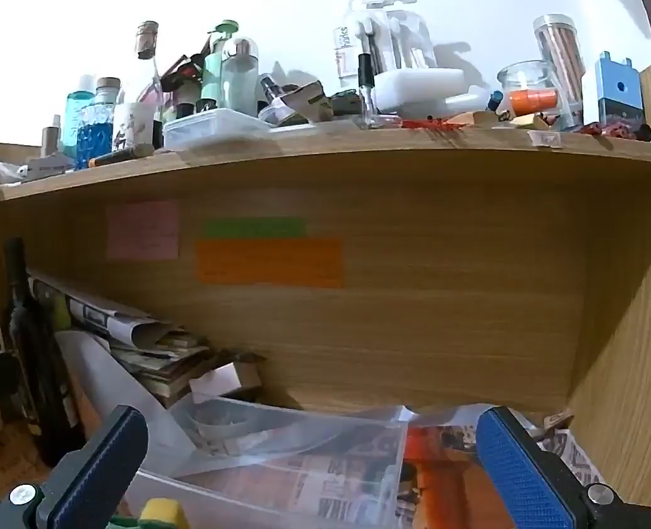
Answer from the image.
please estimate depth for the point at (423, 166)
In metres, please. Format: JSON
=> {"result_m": 0.327}
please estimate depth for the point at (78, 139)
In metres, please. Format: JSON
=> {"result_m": 0.352}
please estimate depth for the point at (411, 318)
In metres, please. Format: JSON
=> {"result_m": 0.480}
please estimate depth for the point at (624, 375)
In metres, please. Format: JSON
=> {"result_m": 0.290}
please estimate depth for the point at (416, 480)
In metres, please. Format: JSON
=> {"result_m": 0.382}
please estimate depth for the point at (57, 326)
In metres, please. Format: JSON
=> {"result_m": 0.408}
